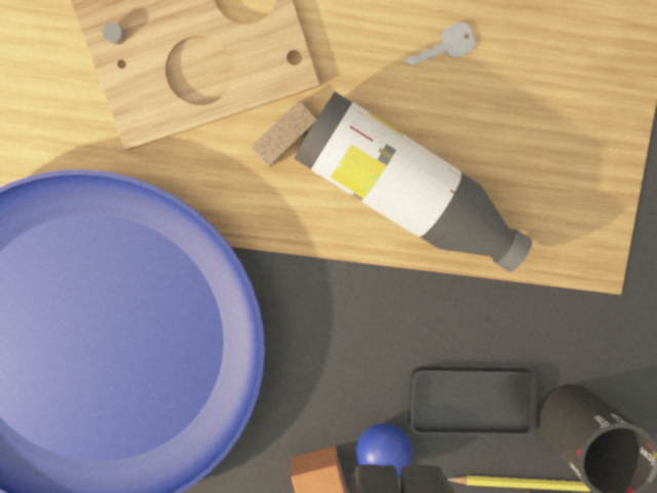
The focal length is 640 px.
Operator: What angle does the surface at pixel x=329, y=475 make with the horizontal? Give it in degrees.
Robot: 1 deg
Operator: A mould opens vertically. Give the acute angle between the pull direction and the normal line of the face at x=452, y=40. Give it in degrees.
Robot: 0 deg
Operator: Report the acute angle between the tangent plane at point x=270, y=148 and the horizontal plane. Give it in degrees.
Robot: 0 deg
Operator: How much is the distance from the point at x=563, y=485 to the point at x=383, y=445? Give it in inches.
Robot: 6 inches
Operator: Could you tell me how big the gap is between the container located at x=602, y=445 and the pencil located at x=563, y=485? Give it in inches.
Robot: 1 inch
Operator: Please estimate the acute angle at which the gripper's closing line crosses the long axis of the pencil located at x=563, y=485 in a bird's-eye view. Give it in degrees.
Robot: 4 deg
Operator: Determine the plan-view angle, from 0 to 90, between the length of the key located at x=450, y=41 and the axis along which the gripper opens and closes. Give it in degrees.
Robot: 23 deg
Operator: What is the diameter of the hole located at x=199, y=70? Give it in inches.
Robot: 2 inches
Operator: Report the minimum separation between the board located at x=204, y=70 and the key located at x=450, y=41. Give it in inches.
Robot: 3 inches
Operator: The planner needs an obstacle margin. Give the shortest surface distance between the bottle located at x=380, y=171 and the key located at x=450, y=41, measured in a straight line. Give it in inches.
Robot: 2 inches
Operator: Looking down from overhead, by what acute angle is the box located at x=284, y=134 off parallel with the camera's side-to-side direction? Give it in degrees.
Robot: 44 deg
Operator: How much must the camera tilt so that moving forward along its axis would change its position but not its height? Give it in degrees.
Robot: 83 deg
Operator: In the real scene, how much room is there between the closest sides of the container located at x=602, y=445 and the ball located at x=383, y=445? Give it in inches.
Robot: 4 inches
